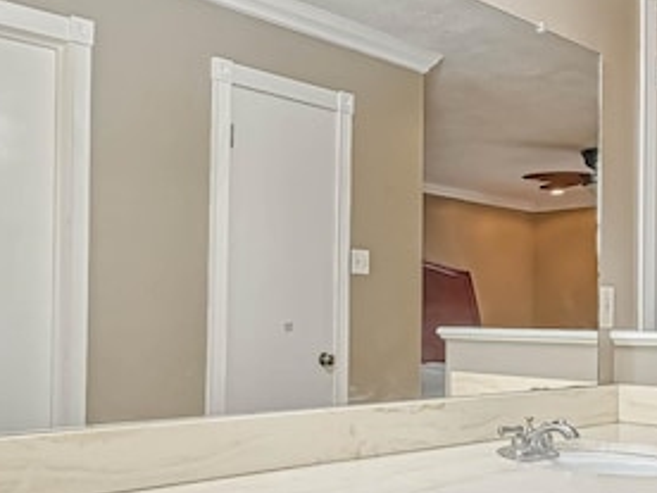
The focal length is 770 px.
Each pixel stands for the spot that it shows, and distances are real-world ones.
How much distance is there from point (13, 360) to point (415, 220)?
2.53 feet

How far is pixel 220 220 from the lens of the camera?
4.25 ft

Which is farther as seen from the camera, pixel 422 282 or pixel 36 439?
pixel 422 282

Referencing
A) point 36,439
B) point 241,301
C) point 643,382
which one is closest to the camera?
point 36,439

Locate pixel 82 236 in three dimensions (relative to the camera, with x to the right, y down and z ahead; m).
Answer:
(-0.33, -0.01, 1.17)

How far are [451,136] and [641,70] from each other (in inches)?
31.7

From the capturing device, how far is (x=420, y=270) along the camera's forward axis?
5.16 feet

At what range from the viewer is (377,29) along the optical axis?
1562 millimetres

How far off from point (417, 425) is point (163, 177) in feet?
2.16

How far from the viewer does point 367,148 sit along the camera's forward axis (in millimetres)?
1516

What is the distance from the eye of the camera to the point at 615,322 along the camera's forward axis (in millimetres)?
1952

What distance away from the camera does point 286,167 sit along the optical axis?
55.0 inches

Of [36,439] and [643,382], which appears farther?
[643,382]

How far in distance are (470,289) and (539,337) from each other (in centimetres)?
28

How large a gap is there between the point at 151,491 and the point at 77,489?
0.32ft

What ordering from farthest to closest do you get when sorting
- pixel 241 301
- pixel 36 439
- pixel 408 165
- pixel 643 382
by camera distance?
pixel 643 382 > pixel 408 165 > pixel 241 301 > pixel 36 439

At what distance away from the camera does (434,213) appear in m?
1.61

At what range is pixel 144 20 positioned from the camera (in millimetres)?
1267

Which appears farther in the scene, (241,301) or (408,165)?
(408,165)

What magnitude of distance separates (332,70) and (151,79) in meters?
0.35

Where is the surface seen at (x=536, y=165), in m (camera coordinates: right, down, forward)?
(0.51, -0.20, 1.83)

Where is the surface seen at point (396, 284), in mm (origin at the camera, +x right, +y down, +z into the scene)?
(138, 76, 1522)

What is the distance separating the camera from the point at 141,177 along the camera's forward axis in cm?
123
